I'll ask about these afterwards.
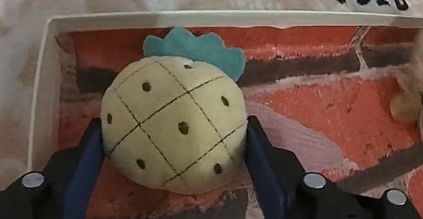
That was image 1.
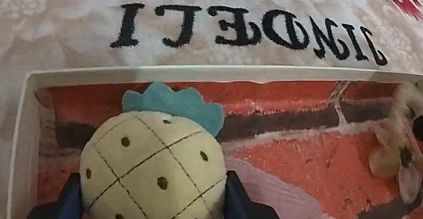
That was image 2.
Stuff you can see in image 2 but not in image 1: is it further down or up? up
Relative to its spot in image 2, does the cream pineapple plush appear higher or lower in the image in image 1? higher
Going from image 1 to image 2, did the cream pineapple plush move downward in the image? yes
